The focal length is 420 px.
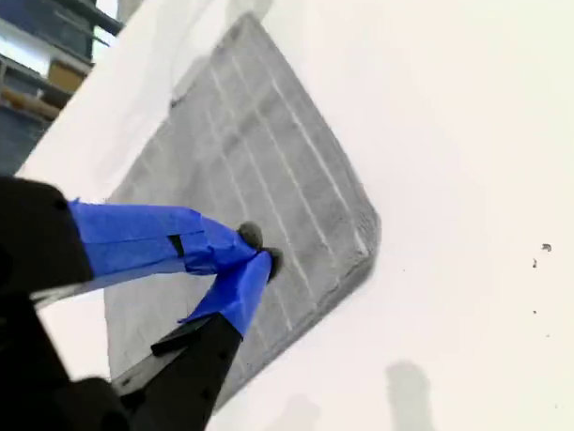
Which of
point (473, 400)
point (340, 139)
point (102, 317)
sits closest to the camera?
point (473, 400)

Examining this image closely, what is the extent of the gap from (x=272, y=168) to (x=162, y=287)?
0.139 m

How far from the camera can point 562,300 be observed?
17.2 cm

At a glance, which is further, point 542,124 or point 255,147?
point 255,147

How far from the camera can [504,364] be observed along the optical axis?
0.181m

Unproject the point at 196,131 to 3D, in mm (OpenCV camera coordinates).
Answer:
(-82, -76, 389)

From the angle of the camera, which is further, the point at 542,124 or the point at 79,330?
the point at 79,330

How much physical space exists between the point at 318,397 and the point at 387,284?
0.251 feet

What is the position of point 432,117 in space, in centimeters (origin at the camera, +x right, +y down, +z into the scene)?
(7.9, -5.3, 22.8)

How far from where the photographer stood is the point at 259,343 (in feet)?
0.898

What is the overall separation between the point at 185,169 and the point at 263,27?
140 millimetres

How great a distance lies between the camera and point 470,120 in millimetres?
214

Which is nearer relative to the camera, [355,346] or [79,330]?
[355,346]

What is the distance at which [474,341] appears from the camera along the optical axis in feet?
0.626

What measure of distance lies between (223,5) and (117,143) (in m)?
0.203

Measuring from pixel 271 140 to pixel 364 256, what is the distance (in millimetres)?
122

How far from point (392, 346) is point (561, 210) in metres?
0.100

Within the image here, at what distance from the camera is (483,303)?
0.628 ft

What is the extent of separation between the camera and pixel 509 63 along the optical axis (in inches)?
8.15

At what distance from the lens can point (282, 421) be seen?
0.824 ft

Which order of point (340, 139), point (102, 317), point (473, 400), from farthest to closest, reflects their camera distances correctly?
point (102, 317), point (340, 139), point (473, 400)

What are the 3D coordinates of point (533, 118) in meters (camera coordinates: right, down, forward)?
(0.113, -0.044, 0.194)

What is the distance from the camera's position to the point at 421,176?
22.5 cm
